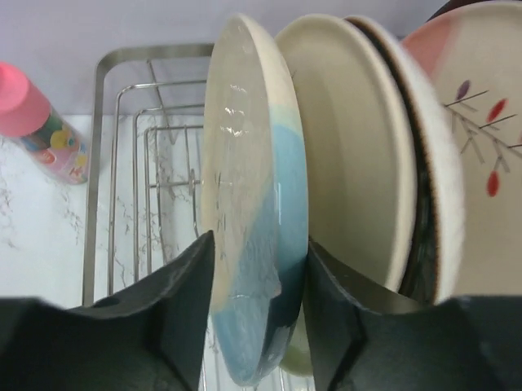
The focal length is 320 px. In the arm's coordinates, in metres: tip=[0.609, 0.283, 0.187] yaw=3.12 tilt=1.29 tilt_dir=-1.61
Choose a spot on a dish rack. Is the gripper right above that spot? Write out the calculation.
Dish rack: pixel (142, 221)
Going straight down, the gripper lands at: (255, 240)
Offset right in the picture ~ -0.102 m
Offset up in the picture ~ 0.064 m
Picture right, in the arm's axes = (cos(yaw), sin(yaw)) = (cos(3.12), sin(3.12)) = (-1.000, 0.022)
Picture up, in the arm's axes = (-sin(yaw), cos(yaw)) = (-0.022, -1.000)
Move = offset right * picture right + offset up * picture up = -0.102 * (-1.000, 0.022) + 0.064 * (-0.022, -1.000) = (0.101, -0.066) m
Target = tip + move = (0.609, 0.283) + (0.101, -0.066) = (0.710, 0.217) m
Length of the move = sqrt(0.101**2 + (-0.066)**2) = 0.121 m
Lined up (within 0.02 m)? 0.121 >= 0.02, so no
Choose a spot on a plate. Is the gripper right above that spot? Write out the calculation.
Plate: pixel (265, 303)
Going straight down, the gripper lands at: (255, 240)
Offset right in the picture ~ 0.003 m
Offset up in the picture ~ -0.029 m
Picture right, in the arm's axes = (cos(yaw), sin(yaw)) = (cos(3.12), sin(3.12)) = (-1.000, 0.022)
Picture up, in the arm's axes = (-sin(yaw), cos(yaw)) = (-0.022, -1.000)
Move = offset right * picture right + offset up * picture up = 0.003 * (-1.000, 0.022) + (-0.029) * (-0.022, -1.000) = (-0.002, 0.029) m
Target = tip + move = (0.609, 0.283) + (-0.002, 0.029) = (0.607, 0.312) m
Length of the move = sqrt((-0.002)**2 + 0.029**2) = 0.029 m
Lined up (within 0.02 m)? 0.029 >= 0.02, so no
